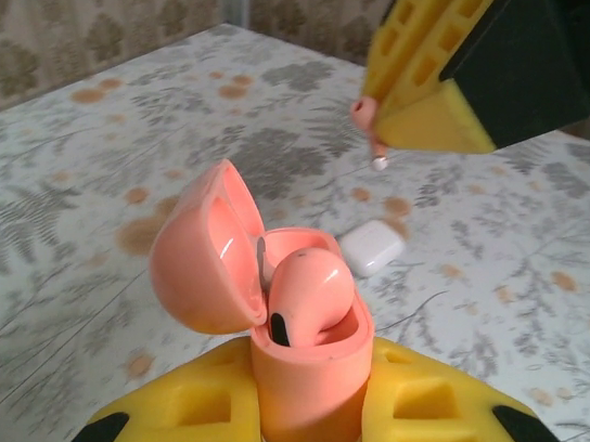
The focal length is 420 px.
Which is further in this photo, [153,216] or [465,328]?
[153,216]

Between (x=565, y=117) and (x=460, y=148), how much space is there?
1.32 inches

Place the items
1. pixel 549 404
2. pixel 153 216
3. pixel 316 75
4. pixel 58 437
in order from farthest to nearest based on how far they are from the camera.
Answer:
pixel 316 75 > pixel 153 216 > pixel 549 404 > pixel 58 437

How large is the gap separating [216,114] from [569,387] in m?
0.450

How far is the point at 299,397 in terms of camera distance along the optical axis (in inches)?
2.61

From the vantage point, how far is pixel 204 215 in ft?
0.220

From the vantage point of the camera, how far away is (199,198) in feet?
0.242

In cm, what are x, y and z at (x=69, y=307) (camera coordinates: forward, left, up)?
(30.9, 16.3, -6.2)

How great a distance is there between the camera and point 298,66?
65.7cm

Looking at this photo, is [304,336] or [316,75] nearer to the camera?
[304,336]

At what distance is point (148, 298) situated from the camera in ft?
1.052

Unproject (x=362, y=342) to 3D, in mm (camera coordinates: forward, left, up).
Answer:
(68, -11, -19)

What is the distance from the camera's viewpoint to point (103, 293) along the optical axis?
1.051 ft

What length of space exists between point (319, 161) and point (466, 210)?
6.53 inches

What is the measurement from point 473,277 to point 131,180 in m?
0.335

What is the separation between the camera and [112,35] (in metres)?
0.613

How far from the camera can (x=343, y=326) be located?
0.076 m
